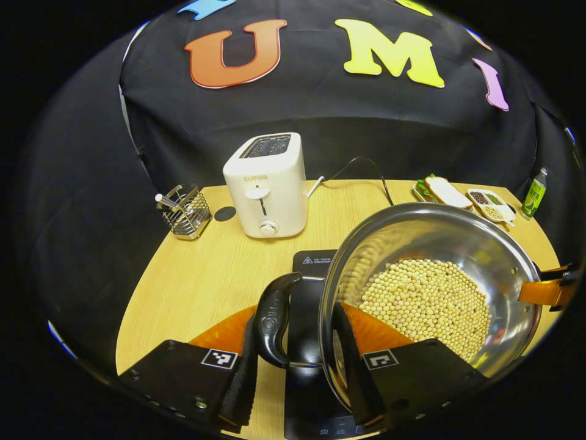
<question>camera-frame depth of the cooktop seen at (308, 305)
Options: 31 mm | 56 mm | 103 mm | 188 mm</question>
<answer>188 mm</answer>
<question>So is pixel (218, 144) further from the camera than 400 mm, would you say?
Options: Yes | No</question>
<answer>Yes</answer>
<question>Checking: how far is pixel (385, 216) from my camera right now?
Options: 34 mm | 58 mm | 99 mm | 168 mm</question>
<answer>168 mm</answer>
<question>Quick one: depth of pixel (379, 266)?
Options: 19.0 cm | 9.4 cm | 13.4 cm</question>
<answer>19.0 cm</answer>
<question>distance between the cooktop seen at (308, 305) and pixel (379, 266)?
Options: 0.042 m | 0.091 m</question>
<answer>0.091 m</answer>
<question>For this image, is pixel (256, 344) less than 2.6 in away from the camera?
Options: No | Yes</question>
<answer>No</answer>
